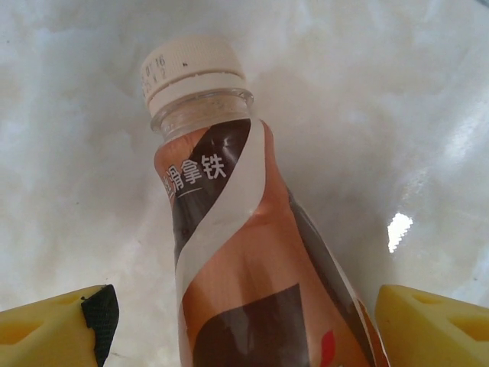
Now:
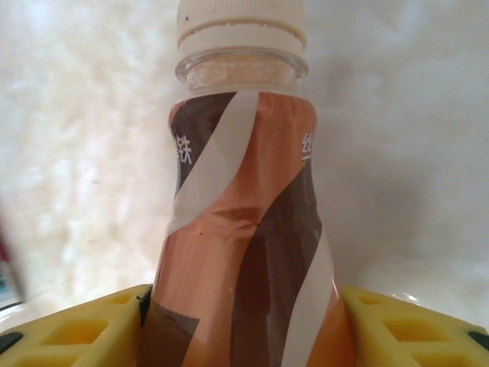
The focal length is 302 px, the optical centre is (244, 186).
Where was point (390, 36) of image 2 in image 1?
[128, 105]
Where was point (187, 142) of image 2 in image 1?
moved
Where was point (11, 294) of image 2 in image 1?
out of view
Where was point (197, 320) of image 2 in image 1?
moved
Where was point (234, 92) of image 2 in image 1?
moved
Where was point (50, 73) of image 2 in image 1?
out of view
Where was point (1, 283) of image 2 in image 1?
out of view
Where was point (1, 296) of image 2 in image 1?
out of view
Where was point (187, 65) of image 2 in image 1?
moved
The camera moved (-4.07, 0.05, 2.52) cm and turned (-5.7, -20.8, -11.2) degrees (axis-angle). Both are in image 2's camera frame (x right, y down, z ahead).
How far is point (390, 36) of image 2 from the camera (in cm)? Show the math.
Match in image 1: (128, 105)
Lens distortion: small
Without the rotation = (128, 105) rotated by (5.7, 20.8, 11.2) degrees = (260, 67)
Parallax in x = 260 − 390 = -130 px
Pixels from centre = 260 − 244 = 16 px
Depth = (focal length × move right − pixels from centre × move ahead) ÷ parallax = (302 × (-4.07) − 16 × 2.52) ÷ (-130) = (-1229.14 − 40.32) ÷ (-130) = -1269.46 ÷ (-130) = 9.8 cm
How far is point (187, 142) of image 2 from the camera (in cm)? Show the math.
Match in image 1: it moved, so can't triangulate
Depth by eye ≈ 7.5 cm
